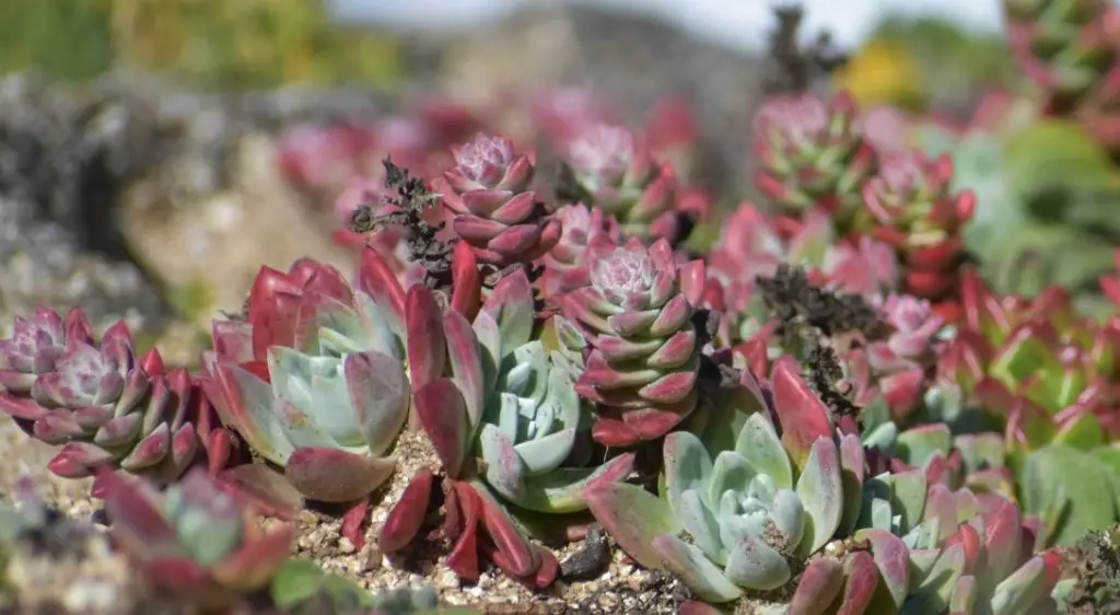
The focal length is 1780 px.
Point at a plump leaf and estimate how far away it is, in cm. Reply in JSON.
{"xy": [821, 495], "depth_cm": 46.5}
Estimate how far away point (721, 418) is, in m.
0.49
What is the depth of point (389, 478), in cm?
48.8
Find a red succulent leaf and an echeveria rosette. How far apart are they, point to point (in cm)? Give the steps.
Red succulent leaf: at (336, 473), depth: about 46.9 cm
Echeveria rosette: at (493, 431), depth: about 47.1 cm
Difference in the image plane: about 4.3 cm
Depth difference = 47.1 - 46.9 = 0.2 cm
Total distance = sqrt(difference in the image plane^2 + depth difference^2) = sqrt(4.3^2 + 0.2^2) = 4.3 cm
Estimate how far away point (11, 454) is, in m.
0.58
